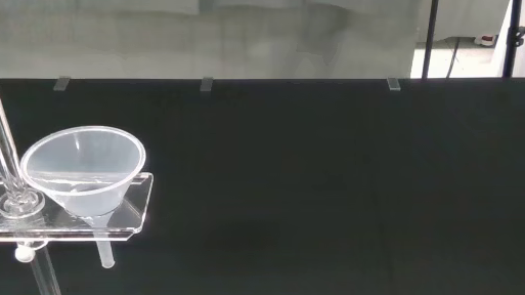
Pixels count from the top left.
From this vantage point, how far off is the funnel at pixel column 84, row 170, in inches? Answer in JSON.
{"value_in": 19}

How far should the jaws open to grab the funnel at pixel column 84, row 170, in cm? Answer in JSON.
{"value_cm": 7}

